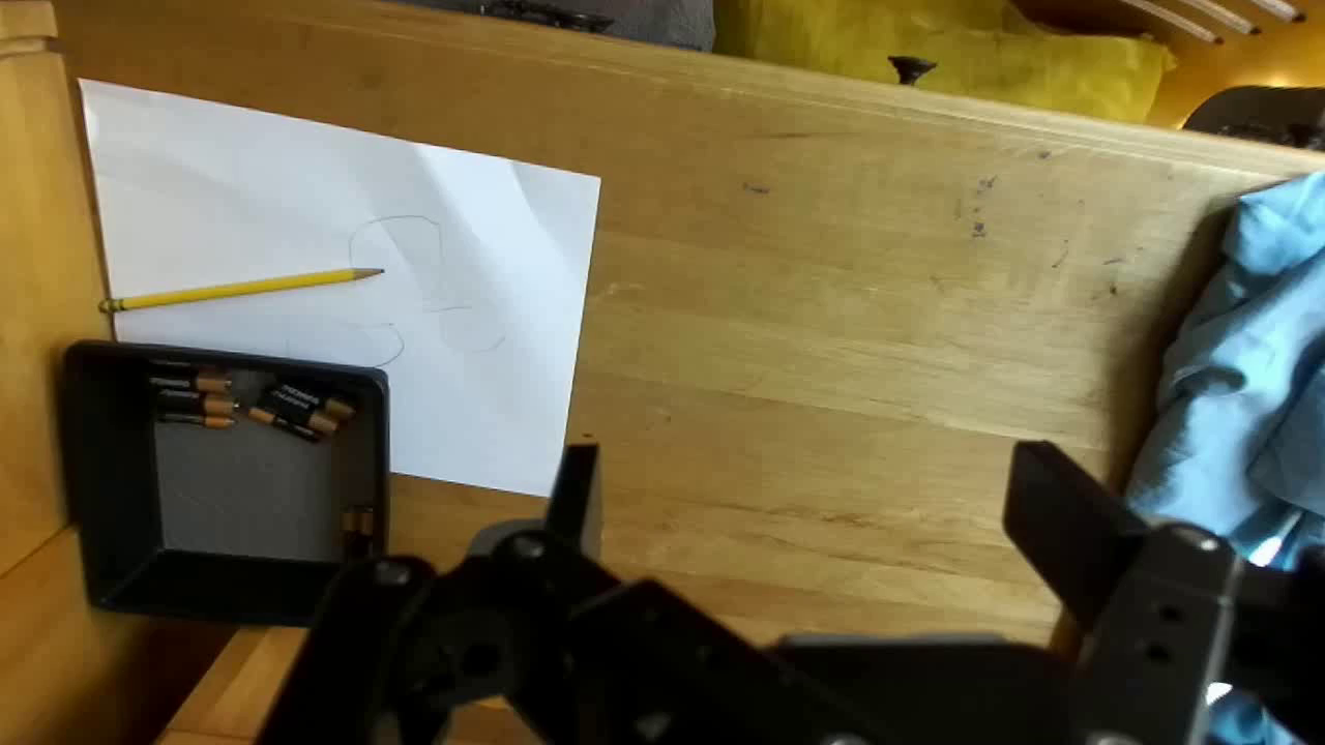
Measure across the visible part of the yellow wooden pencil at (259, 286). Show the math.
Actual size ≈ 17.7 cm
Edge pixels: (100, 307), (383, 271)
Size in pixels = √((383 − 100)² + (307 − 271)²) = 285 px
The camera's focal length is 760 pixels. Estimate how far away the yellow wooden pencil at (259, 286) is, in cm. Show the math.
Distance from the camera = focal length × actual size ÷ size in pixels = 760 × 17.7 ÷ 285 = 47.2 cm
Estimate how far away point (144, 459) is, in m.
0.507
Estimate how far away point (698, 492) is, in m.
0.523
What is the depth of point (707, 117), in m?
0.419
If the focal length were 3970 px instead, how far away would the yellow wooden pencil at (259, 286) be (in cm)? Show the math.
Distance from the camera = focal length × actual size ÷ size in pixels = 3970 × 17.7 ÷ 285 = 246.6 cm
